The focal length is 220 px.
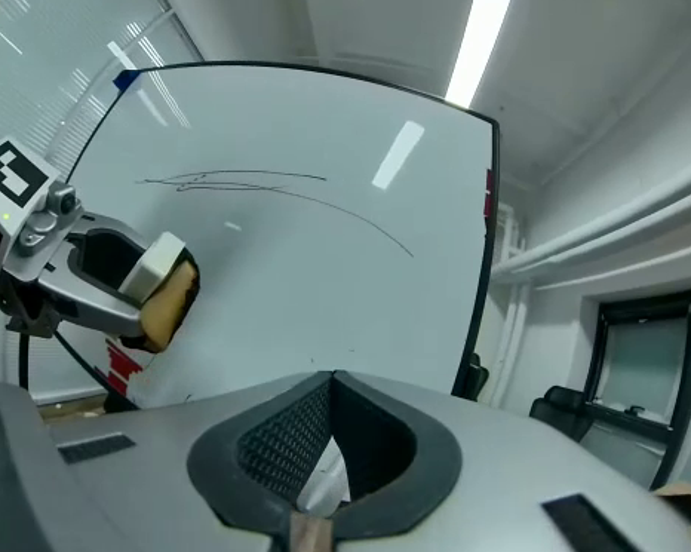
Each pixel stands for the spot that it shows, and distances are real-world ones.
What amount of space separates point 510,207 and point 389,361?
105.08 inches

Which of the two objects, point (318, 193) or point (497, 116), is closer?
point (318, 193)

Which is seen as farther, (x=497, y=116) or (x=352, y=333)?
(x=497, y=116)

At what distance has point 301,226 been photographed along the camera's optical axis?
14.90 inches

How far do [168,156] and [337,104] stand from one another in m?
0.409

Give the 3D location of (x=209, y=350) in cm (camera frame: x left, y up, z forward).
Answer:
(23.7, -13.6, 35.1)

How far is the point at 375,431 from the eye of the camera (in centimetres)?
8.1

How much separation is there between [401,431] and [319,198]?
0.377 meters

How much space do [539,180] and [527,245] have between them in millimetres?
819

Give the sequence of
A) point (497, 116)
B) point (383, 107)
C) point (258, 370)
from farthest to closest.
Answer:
point (497, 116) > point (383, 107) > point (258, 370)

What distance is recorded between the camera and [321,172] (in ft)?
1.284

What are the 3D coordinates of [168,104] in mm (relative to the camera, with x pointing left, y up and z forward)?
(483, 454, 402)

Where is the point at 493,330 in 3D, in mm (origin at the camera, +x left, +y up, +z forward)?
(-1640, -629, 2231)

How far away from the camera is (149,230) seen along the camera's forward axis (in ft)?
1.213

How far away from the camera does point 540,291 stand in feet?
6.555

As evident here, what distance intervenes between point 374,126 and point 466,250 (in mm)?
312

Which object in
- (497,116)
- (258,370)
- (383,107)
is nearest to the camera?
(258,370)

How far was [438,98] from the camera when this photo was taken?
42.2 cm

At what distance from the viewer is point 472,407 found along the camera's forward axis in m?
0.075

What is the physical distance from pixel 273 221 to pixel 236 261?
0.097 m

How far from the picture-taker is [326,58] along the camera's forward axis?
1469mm

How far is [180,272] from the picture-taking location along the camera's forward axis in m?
0.137

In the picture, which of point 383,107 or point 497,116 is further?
point 497,116
